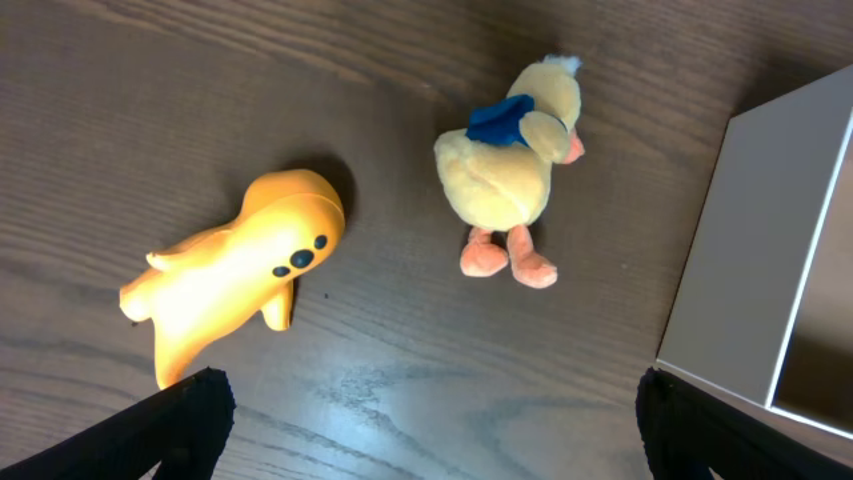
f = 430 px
Does the orange toy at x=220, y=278 come before or after the image centre in a right-to-left scan?

after

If a push sent the orange toy sliding toward the yellow plush duck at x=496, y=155, which direction would it head from the camera's viewpoint, right or left?

right

If the items were numbered upward starting from the bottom of the picture, which of the yellow plush duck or the orange toy gets the larger number?

the yellow plush duck

